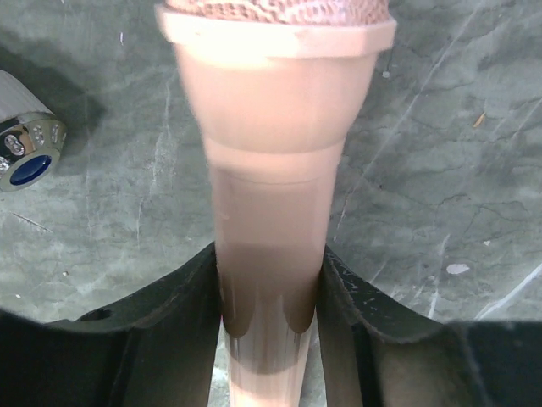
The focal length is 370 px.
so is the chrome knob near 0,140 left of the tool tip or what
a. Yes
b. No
a
